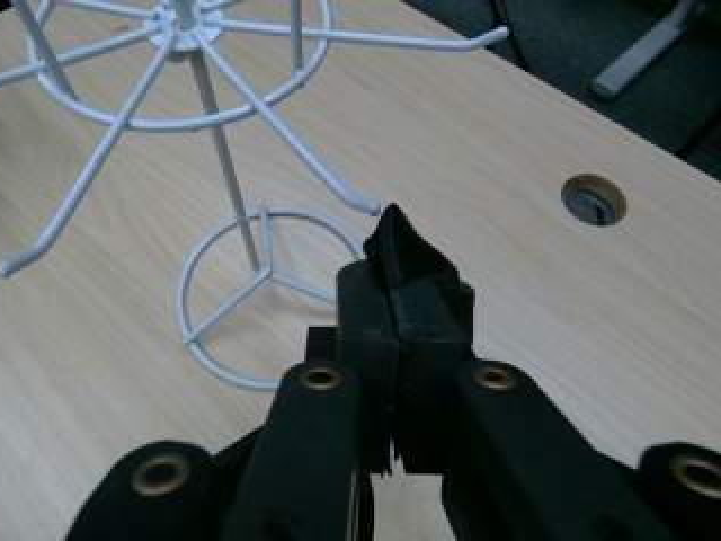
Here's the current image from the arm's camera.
closer: the spot at pixel 127,28 or the spot at pixel 46,370:
The spot at pixel 46,370
real distance the spot at pixel 208,194 to the spot at pixel 366,185:
12.4 centimetres
sensor-to-spot at pixel 143,422 distance:
29.7 centimetres
the spot at pixel 21,406 distance from lens:
29.8 centimetres
viewer distance to the spot at pixel 719,233:
38.0 centimetres
the spot at pixel 366,185 camera range:
38.8 centimetres
direct distance the spot at pixel 46,370–the spot at pixel 127,28:
34.4 centimetres
the spot at pixel 208,194 distance from viewpoint:
37.8 centimetres
